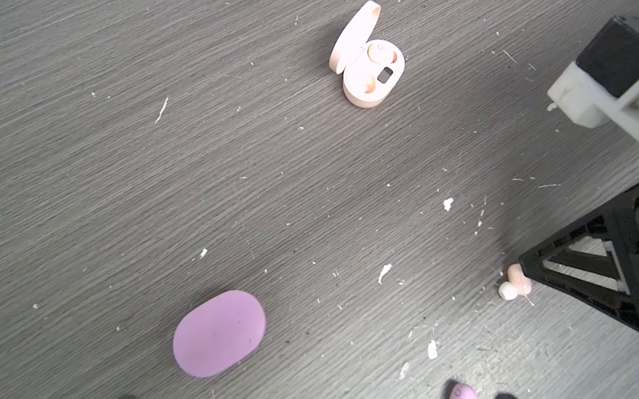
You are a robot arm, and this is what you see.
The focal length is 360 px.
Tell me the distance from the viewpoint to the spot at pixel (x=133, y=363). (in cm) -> Around 23.4 centimetres
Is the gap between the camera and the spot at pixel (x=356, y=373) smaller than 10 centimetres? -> No
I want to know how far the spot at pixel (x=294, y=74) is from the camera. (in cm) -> Around 31.3 centimetres
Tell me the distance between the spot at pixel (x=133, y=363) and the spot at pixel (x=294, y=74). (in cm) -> Around 24.2 centimetres
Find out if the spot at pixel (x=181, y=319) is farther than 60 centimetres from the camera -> No
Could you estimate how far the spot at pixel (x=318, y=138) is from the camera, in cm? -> Around 29.7 centimetres
